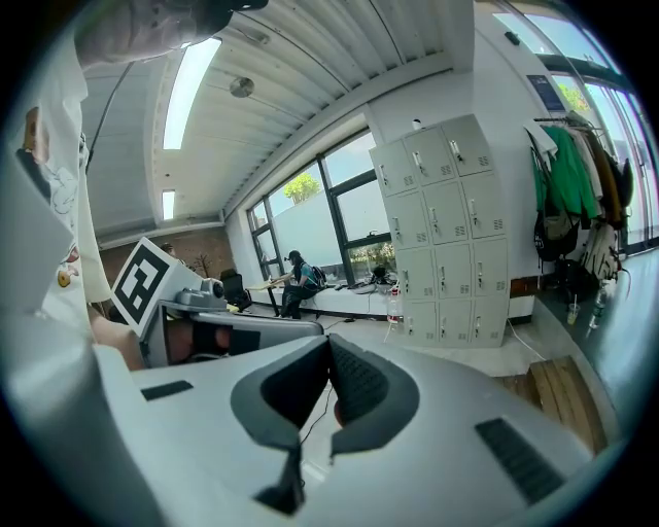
Prompt: Say how far pixel (x=289, y=151) is from the person at (x=300, y=280). Report lengths in feet.
Response: 6.8 ft.

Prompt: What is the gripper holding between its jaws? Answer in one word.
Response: Nothing

Prompt: Estimate how far from the lens pixel (x=425, y=338) is. Report lengths in feet.
Response: 4.1 ft.

Prompt: So how far away from us is pixel (x=392, y=188) in this picture, in feet?
Response: 3.8 ft.

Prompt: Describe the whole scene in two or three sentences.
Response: A fisheye view over a grey gripper with dark jaws shows a bright indoor room with white walls and a ribbed ceiling. A person in a cap sits by large windows, near a block of grey lockers. On the right, clothes including a green garment hang on a rack, and a black-and-white square marker is visible on the left.

Prompt: Does the person at (x=300, y=280) fall at a range of less than 4 ft from the camera?
Response: No.

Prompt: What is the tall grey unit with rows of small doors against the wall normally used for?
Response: It is used for storing and locking away personal belongings.

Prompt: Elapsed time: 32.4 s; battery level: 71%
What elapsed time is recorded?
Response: 32.4 seconds

